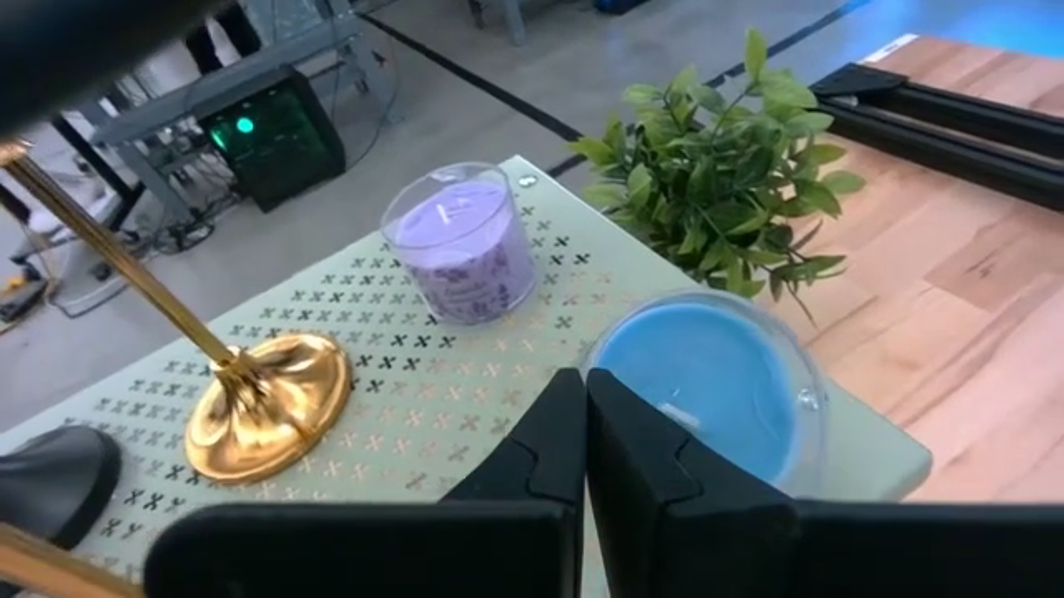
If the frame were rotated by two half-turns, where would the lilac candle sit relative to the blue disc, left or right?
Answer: Left
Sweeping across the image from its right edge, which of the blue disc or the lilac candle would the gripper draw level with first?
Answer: The blue disc
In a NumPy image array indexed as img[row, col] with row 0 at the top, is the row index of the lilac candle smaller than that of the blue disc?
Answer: Yes
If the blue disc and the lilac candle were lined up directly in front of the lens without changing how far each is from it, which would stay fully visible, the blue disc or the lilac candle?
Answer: The blue disc
